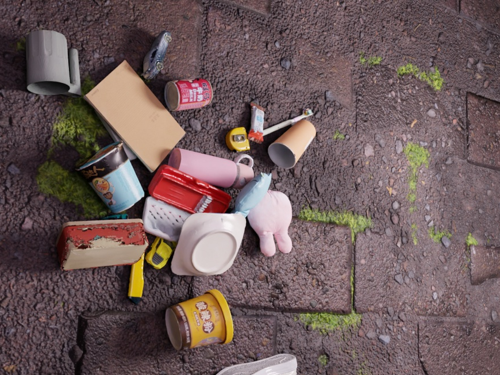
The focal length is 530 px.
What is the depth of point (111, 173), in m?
1.02
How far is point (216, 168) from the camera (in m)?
1.17
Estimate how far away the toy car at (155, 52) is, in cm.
117.1
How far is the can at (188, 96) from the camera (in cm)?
119.4
